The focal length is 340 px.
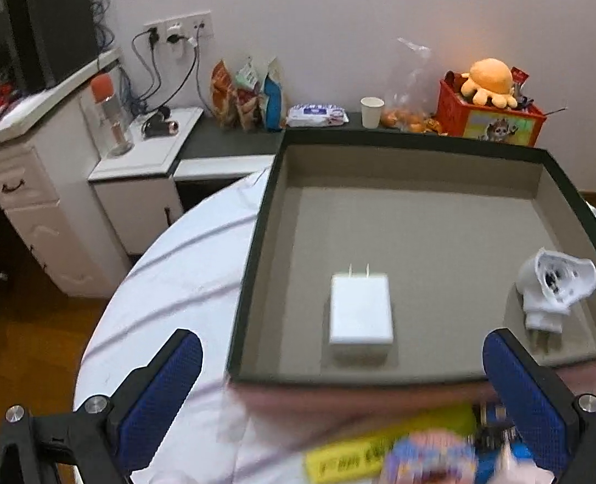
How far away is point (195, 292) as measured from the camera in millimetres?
257

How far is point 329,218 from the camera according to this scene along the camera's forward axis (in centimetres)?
30.3

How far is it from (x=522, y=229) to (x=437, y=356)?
173 millimetres

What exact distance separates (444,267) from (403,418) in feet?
0.43

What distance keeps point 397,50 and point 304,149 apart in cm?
82.6

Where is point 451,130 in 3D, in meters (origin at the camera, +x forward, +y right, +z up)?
(0.958, 0.485, 0.358)

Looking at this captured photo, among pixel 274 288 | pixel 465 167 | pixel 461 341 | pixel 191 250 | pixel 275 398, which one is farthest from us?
pixel 465 167

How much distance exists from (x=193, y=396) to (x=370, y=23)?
1.09m

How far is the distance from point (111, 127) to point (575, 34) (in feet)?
5.45

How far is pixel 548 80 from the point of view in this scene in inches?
36.27

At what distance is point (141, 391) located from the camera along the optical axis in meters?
0.08

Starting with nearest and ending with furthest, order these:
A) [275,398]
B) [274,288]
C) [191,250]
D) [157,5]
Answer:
[275,398]
[274,288]
[191,250]
[157,5]

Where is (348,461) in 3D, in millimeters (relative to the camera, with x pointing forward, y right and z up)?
(160, 24, -124)

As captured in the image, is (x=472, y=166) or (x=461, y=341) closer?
(x=461, y=341)

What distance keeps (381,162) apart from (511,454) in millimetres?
278

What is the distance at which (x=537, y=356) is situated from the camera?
194 millimetres

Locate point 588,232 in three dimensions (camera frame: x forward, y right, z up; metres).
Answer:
(0.220, 0.258, 0.007)

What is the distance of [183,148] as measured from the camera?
1.01 meters

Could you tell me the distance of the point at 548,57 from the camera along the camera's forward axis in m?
0.85

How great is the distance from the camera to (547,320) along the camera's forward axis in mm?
191

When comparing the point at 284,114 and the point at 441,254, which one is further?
the point at 284,114

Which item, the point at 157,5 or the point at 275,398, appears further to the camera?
the point at 157,5

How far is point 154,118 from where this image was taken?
1018 millimetres
